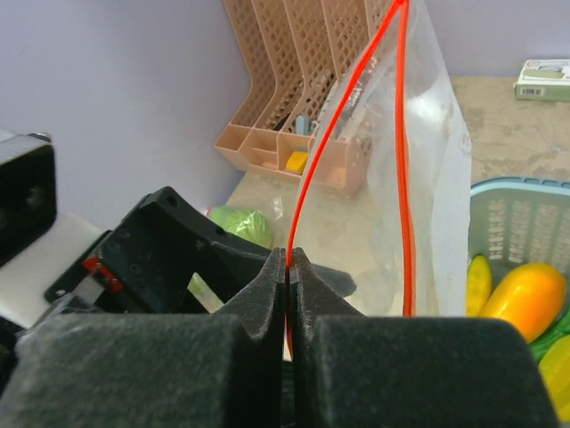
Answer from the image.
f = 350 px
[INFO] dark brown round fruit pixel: No dark brown round fruit in view.
[INFO] measured depth of the small white-and-green box at [545, 78]: 53.8 cm.
[INFO] orange fruit pixel: [527, 292]
[INFO] the point at [504, 296] camera range: 39.8 cm.
[INFO] the point at [31, 200] camera distance: 13.7 cm.
[INFO] pixel of the peach slotted organizer: [307, 98]
[INFO] pale-blue basket visible: Yep.
